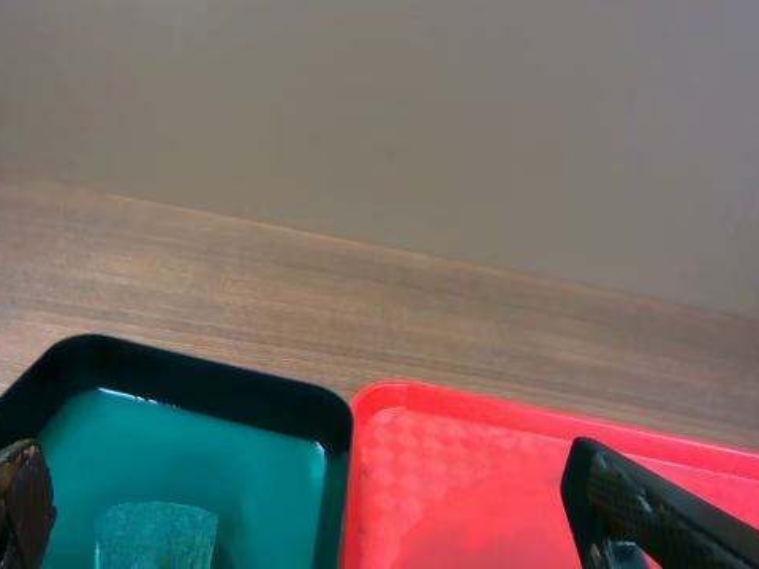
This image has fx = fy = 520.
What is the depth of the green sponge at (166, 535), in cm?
22.5
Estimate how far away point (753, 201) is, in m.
0.566
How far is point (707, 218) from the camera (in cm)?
57.9
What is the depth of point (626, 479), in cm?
7.8
